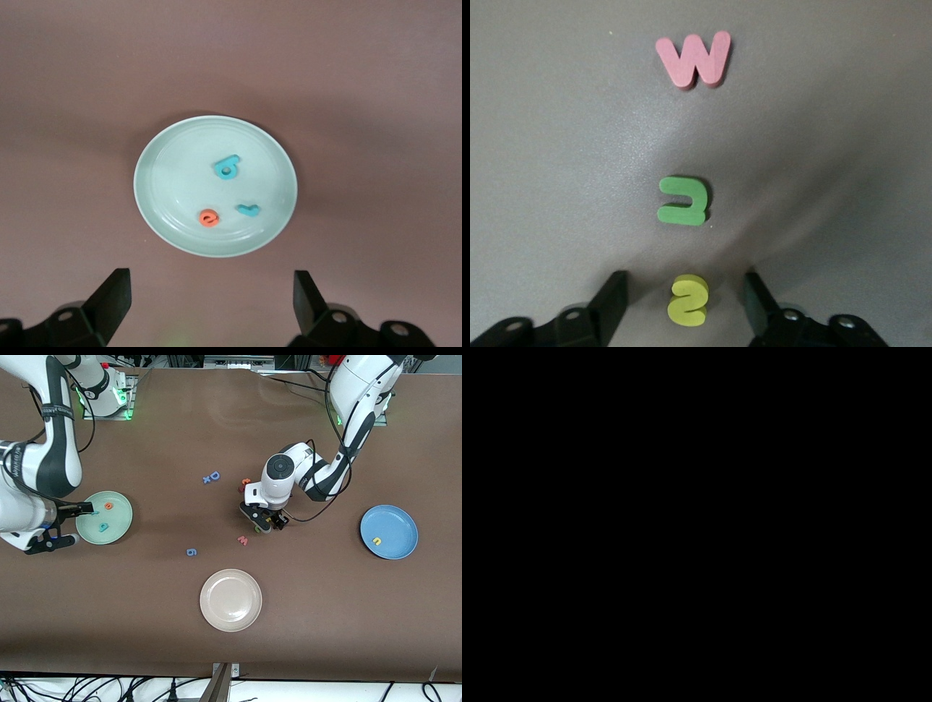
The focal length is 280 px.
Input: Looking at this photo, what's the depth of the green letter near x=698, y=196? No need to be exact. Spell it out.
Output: fourteen centimetres
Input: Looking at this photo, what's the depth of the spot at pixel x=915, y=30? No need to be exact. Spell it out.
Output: thirteen centimetres
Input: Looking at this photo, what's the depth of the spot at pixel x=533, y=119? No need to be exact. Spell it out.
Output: fourteen centimetres
